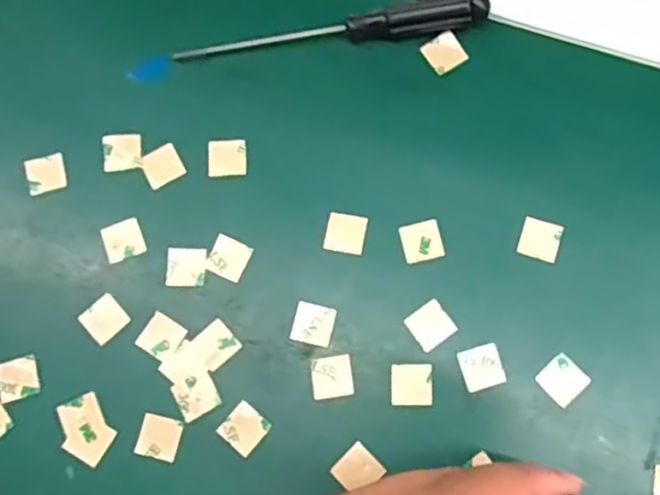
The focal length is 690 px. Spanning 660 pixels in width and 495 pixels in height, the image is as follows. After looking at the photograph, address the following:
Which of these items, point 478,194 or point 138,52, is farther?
point 138,52

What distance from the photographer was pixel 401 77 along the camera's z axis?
29.1 centimetres

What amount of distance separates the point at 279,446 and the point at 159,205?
0.109m

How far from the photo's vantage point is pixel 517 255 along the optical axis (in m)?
0.269

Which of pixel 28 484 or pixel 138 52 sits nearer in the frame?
pixel 28 484

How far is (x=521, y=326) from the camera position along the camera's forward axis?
262 millimetres

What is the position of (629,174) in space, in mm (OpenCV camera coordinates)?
(122, -30, 269)

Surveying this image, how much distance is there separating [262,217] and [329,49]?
7.9 cm

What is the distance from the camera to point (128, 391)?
0.274 metres

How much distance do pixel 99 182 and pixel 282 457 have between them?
13.6cm

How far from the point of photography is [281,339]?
27.3cm

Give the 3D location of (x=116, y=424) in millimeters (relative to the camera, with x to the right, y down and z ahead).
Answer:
(-81, 68, 273)

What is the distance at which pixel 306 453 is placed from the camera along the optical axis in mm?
261

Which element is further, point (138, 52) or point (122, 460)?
point (138, 52)

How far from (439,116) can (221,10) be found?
108mm

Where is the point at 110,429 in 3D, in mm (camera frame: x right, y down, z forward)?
(-83, 70, 273)

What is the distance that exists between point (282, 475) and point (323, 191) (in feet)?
0.368

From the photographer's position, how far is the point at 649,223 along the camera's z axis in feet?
0.866

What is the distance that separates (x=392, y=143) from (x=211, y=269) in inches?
3.53

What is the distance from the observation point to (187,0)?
0.311 m

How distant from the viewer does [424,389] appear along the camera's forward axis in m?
0.261
